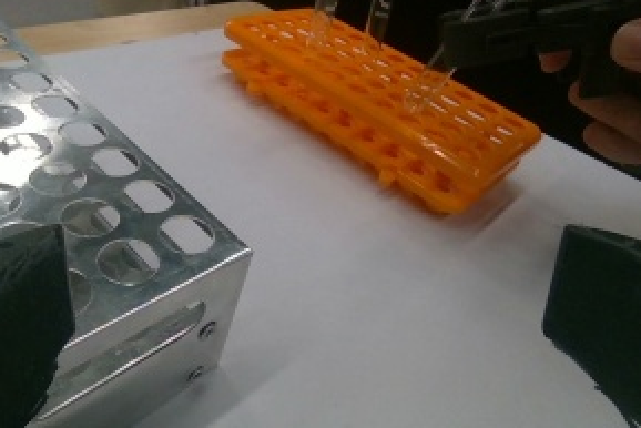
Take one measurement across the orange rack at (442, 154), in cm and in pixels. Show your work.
Actual size ≈ 24.0 cm
Edges: (225, 29), (501, 176)
Size in the image = √((501 - 225)² + (176 - 29)²) = 313 px
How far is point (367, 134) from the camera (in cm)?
35.9
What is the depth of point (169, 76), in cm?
40.6
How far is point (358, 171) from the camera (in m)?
0.36
